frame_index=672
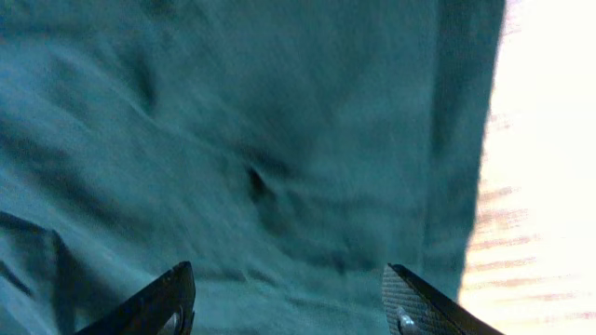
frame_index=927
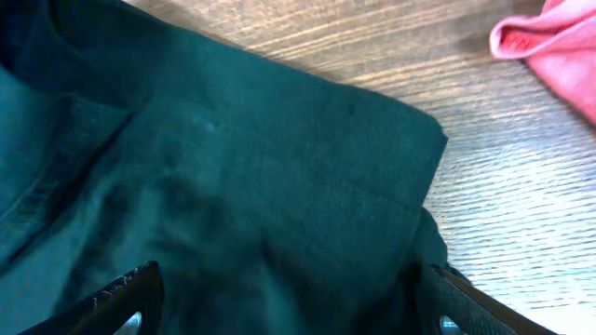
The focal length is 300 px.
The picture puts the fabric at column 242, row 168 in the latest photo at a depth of 13.3cm.
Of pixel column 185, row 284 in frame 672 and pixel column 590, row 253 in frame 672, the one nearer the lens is pixel column 185, row 284 in frame 672.
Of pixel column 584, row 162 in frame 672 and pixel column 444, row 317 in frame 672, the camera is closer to pixel column 444, row 317 in frame 672.
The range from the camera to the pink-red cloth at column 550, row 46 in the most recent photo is 11.1cm.
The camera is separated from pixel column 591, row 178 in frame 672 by 11.2cm.
